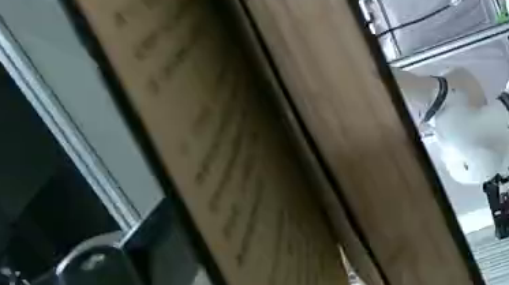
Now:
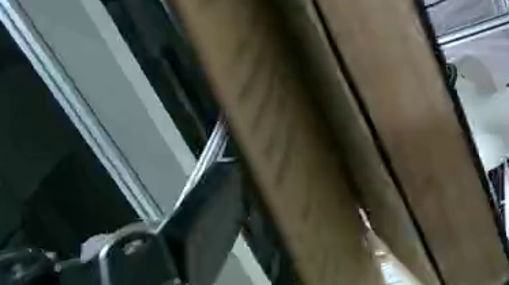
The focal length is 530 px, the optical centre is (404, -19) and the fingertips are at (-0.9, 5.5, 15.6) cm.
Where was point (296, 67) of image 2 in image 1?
[256, 96]
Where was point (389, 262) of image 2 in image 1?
[357, 283]
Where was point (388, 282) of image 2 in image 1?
out of view
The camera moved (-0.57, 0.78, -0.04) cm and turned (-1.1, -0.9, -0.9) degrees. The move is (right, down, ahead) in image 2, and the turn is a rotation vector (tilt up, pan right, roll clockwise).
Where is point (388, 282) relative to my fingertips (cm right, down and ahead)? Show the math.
Match in image 1: out of view, so can't triangulate
Depth ≈ 17.9 cm
Right of the camera = (x − centre x) × depth / focal length = (388 − 404) × 17.9 / 530 = -0.5 cm
Down from the camera = (y − centre y) × depth / focal length = (282 − (-19)) × 17.9 / 530 = 10.2 cm
From the fingertips = (right, down, depth) − fingertips = (-0.5, 10.2, 17.9) − (-0.9, 5.5, 15.6) = (0.4, 4.7, 2.3) cm
Between the fingers? no
